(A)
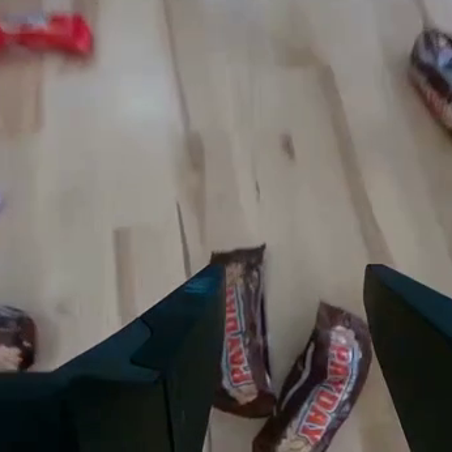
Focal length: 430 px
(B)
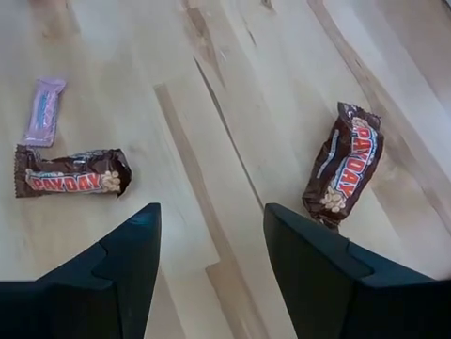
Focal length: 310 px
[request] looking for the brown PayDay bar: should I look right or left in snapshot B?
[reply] right
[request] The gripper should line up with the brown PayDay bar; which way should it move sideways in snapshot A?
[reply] right
